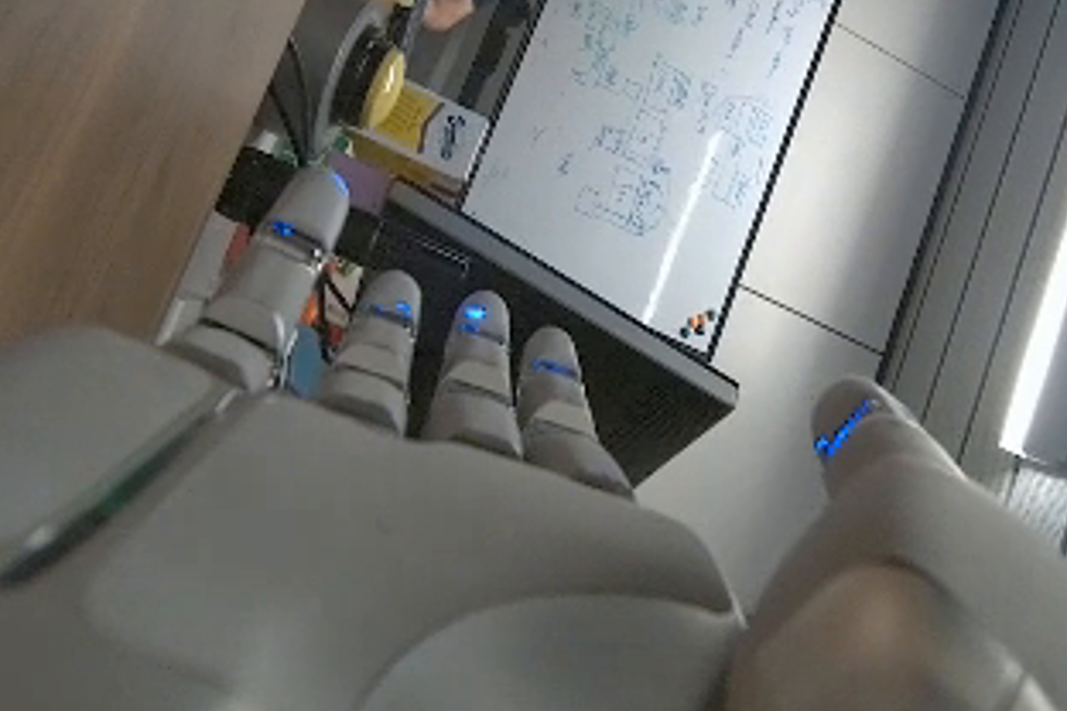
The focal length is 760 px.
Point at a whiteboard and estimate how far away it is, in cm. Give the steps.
Location: (668, 59)
Edge pixels: (531, 34), (785, 135)
Size in pixels = sqrt((785 - 531)**2 + (135 - 34)**2) = 273 px
True size ~ 73.7 cm
Depth = focal length * true size / size in pixels = 760 * 73.7 / 273 = 205.2 cm
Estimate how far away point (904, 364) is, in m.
2.320
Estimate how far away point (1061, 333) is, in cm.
171.8
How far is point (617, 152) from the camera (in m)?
1.994
